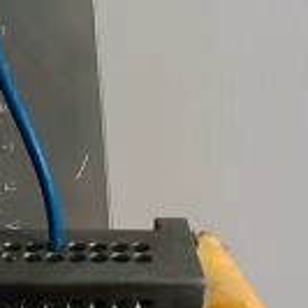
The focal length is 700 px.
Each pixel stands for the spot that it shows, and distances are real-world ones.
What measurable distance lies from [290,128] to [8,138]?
150mm

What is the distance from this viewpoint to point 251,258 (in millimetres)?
374

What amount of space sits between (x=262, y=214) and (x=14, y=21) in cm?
16.4

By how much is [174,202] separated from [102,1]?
112mm

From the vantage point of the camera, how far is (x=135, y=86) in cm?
36.8

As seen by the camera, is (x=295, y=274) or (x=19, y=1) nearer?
(x=19, y=1)

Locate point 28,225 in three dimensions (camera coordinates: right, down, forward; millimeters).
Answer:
(-63, 36, 346)

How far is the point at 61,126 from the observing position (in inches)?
13.92

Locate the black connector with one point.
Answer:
(77, 272)

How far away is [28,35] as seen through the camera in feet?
1.16

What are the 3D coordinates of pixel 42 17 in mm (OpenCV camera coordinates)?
(-57, -70, 356)

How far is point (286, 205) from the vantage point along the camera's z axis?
14.96 inches

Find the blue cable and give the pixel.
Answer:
(8, 86)

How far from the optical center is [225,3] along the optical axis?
1.250 ft

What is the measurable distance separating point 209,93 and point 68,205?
0.314ft

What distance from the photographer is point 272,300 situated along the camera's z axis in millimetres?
375

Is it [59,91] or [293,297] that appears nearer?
[59,91]

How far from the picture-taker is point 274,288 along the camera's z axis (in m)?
0.38
